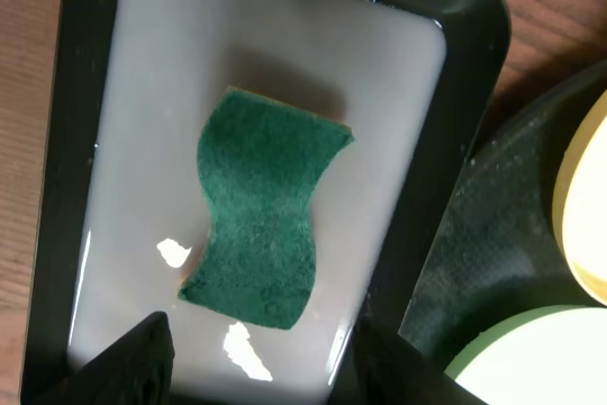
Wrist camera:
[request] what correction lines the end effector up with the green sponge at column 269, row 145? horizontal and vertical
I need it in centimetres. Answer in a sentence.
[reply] The planar move that aligns the end effector with the green sponge is 0.3 cm right and 2.1 cm up.
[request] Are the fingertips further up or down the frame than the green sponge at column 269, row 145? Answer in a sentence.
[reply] The fingertips are further down in the frame.
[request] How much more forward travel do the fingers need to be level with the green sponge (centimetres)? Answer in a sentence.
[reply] Projected onto the approach axis, the distance from the fingertips to the green sponge comes to 9.6 cm.
